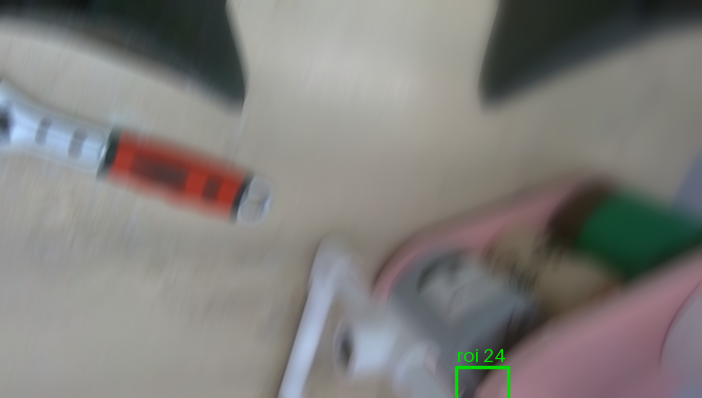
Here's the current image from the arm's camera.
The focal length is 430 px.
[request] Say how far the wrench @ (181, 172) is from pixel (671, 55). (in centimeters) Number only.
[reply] 58.6
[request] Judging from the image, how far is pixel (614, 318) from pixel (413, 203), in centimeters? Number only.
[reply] 20.9
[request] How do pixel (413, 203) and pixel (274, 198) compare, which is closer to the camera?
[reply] pixel (274, 198)
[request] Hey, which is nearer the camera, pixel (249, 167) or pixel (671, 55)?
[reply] pixel (249, 167)
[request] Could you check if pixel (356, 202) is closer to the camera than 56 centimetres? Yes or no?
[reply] yes
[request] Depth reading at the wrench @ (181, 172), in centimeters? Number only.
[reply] 33.5
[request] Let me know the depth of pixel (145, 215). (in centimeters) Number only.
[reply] 35.2
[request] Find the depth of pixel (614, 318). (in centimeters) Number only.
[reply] 33.2
